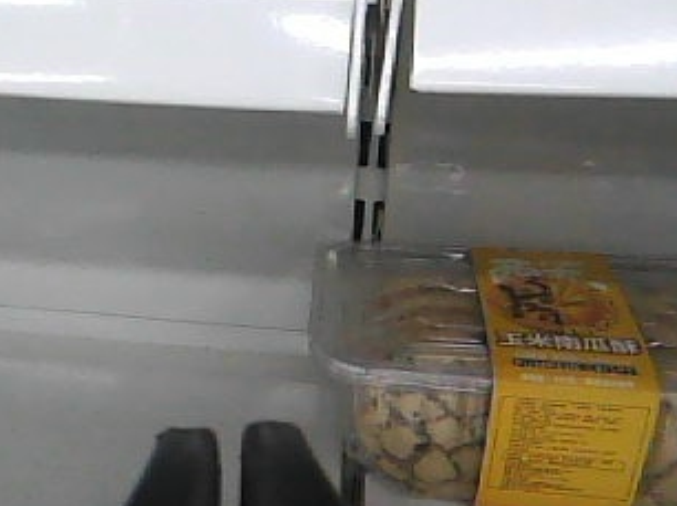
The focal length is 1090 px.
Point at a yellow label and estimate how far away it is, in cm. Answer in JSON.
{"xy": [574, 407], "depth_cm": 49.9}
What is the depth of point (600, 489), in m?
0.524
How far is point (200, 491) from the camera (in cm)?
9.9
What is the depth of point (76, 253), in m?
0.700
